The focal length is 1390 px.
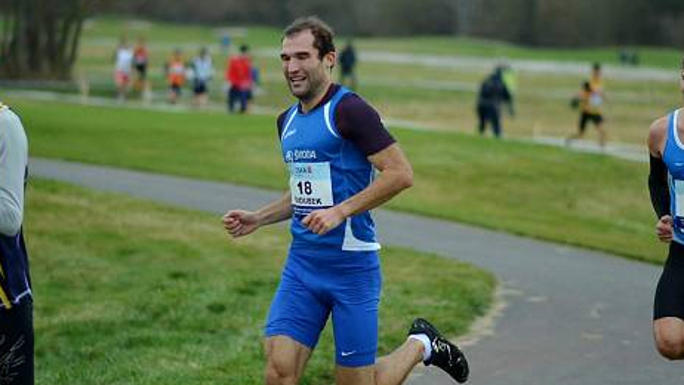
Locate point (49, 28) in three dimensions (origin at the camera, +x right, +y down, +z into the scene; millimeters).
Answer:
(-10824, -6057, 51455)

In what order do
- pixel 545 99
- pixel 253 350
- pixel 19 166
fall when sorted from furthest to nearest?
pixel 545 99
pixel 253 350
pixel 19 166

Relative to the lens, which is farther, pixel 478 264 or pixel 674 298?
pixel 478 264

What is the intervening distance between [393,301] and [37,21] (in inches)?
1531

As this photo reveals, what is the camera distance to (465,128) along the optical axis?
43.5 m

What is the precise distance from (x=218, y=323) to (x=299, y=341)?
21.1 feet

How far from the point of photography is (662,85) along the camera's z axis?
7298 centimetres

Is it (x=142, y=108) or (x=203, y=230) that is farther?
(x=142, y=108)

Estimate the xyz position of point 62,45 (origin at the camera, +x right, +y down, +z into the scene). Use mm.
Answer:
(-10400, -5490, 51796)

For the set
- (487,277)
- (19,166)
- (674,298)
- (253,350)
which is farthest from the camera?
(487,277)

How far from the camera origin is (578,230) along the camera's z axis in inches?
892

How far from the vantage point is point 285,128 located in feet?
23.9

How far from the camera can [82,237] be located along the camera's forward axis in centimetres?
1804

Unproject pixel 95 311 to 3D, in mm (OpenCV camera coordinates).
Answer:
(-2478, 1198, 13979)

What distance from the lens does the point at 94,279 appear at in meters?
15.7

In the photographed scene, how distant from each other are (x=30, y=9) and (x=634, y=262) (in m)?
36.5

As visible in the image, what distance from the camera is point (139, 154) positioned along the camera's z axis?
2805 centimetres

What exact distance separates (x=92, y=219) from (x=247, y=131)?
13198 mm

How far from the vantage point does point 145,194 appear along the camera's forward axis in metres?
22.5

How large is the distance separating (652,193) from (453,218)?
13.9 meters

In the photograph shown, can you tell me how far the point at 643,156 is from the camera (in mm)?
33445

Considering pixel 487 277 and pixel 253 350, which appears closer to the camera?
pixel 253 350

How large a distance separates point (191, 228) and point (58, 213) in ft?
6.25
